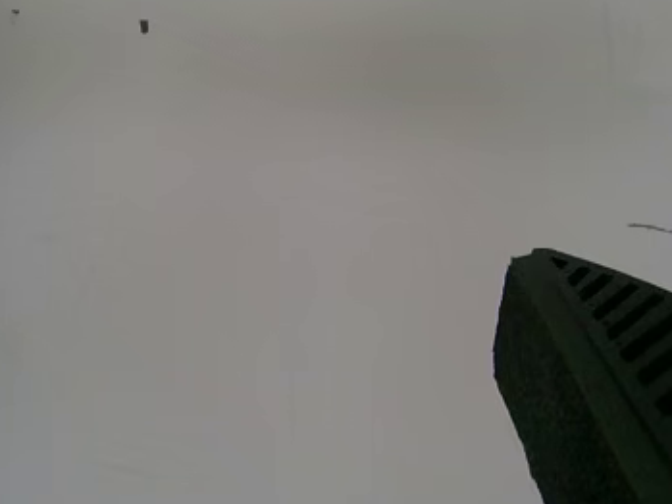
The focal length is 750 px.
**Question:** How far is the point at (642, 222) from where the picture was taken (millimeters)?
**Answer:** 369 millimeters, roughly.

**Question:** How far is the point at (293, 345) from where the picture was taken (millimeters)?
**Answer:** 327 millimeters, roughly.

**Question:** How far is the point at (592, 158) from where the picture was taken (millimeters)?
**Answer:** 369 millimeters, roughly.

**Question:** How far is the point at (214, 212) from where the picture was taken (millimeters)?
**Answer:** 329 millimeters, roughly.

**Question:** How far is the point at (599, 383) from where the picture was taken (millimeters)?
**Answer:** 88 millimeters, roughly.

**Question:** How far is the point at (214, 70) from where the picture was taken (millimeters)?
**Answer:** 338 millimeters, roughly.

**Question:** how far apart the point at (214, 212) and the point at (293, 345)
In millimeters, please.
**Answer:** Just about 67 millimeters.

